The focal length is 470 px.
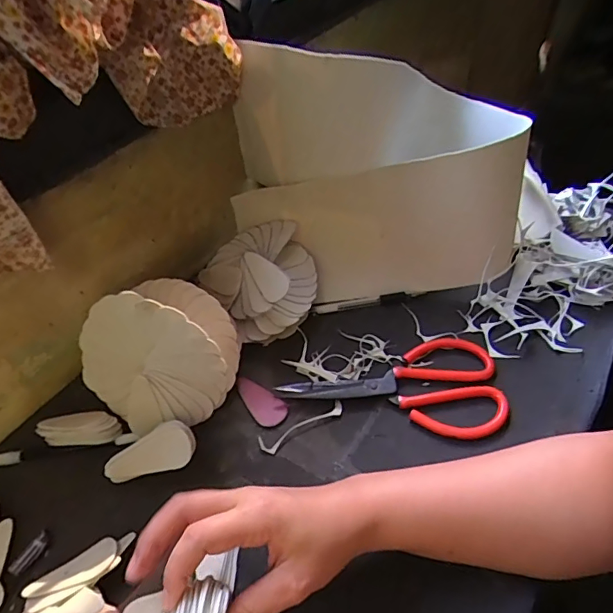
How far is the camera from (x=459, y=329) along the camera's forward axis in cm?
49.5

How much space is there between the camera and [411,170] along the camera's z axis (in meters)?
0.476

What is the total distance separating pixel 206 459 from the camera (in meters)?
0.428

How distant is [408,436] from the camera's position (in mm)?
420

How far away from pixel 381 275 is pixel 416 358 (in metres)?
0.136

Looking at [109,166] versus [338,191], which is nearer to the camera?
[109,166]

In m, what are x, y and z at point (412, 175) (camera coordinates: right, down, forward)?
(0.108, -0.133, 0.479)

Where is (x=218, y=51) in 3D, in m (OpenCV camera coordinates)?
(-0.093, -0.269, 0.497)

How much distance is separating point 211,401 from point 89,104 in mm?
296

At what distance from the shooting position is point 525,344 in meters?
0.467

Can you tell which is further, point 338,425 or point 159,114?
point 159,114

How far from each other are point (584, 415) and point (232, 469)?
312 millimetres

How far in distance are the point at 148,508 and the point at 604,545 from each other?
0.345 meters

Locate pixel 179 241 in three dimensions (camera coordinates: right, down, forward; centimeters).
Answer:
(-14.9, -7.6, 55.4)

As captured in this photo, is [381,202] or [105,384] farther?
[381,202]

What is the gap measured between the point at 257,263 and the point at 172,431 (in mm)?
195

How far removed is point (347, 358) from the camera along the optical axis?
480mm

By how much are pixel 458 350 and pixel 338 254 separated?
182 millimetres

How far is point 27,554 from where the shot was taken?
37.6 cm

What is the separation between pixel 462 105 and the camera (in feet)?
1.843

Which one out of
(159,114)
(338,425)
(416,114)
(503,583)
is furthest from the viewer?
(416,114)

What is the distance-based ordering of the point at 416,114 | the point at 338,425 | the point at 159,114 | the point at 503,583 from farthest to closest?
the point at 416,114 > the point at 159,114 > the point at 338,425 > the point at 503,583

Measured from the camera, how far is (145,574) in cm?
26.9
